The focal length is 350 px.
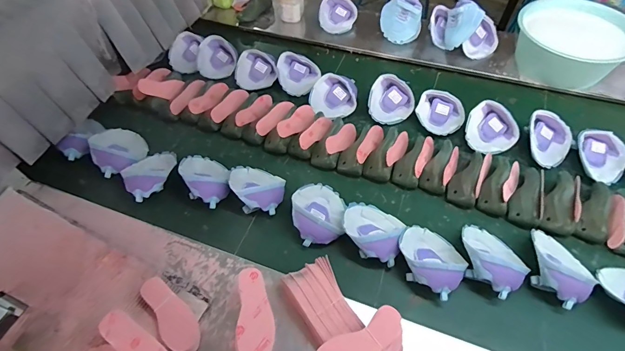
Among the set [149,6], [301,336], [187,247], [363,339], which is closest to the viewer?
[363,339]

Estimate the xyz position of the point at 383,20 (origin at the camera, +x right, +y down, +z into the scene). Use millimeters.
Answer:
(232, -503, 1130)

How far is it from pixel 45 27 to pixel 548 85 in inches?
50.90

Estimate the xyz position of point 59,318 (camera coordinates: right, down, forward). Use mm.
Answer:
(-462, 261, 637)

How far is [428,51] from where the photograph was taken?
119.1 cm

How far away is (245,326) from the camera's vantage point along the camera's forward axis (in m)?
0.551

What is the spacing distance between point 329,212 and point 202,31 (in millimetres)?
825

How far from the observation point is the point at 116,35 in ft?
3.036

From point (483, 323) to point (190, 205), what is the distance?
0.662 meters

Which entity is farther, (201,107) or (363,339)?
(201,107)

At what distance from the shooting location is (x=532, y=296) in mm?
685

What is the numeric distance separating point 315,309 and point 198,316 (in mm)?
218

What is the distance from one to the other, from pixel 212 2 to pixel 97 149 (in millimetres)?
761

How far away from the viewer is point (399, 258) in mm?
708

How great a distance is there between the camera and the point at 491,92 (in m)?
1.044

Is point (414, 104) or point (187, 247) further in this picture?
point (414, 104)

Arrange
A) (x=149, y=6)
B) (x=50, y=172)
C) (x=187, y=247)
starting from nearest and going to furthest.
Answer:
(x=187, y=247)
(x=50, y=172)
(x=149, y=6)

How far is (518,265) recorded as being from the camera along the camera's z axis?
0.681 meters

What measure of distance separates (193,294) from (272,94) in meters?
0.599

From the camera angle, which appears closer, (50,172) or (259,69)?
(50,172)

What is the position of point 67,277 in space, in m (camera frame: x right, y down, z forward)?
(-0.472, 0.197, 0.670)

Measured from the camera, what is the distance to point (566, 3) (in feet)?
3.311

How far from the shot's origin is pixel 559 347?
25.07 inches
